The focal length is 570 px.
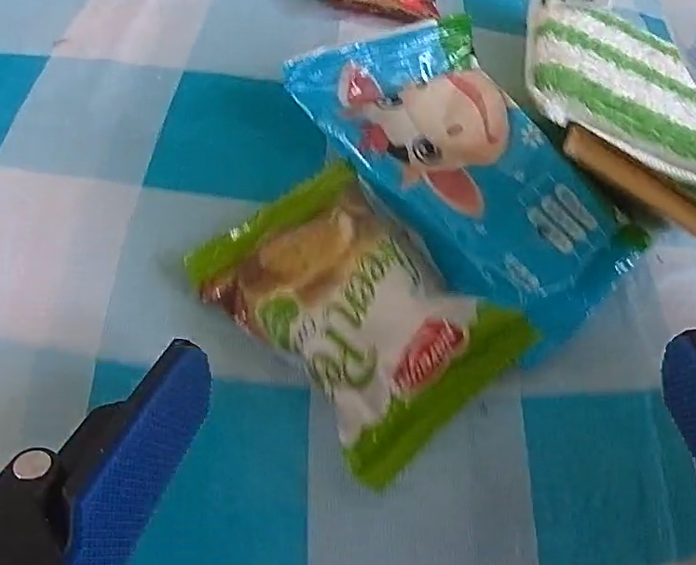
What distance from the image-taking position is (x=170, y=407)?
10.3 centimetres

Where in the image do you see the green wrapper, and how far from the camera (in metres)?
(349, 319), 0.130 metres

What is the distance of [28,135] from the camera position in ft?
0.559

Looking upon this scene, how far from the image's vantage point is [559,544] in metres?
0.132

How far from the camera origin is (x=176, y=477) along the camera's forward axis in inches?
5.13

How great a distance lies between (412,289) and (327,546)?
0.066 meters

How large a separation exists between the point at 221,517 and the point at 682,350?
0.355 ft

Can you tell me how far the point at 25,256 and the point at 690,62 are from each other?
187 millimetres

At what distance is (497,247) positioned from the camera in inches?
6.23

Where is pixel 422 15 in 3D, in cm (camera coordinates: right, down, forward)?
(3.0, -11.2, 22.0)

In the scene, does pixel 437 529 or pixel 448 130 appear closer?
pixel 437 529

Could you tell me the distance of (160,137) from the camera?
179 millimetres

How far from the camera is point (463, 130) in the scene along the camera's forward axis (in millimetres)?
174

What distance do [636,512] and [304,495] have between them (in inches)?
3.57

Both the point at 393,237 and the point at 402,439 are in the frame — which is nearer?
the point at 402,439

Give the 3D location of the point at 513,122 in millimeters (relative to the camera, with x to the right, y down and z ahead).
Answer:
(53, -51, 172)

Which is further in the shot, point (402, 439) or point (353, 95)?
point (353, 95)

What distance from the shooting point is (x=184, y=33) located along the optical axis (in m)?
0.205
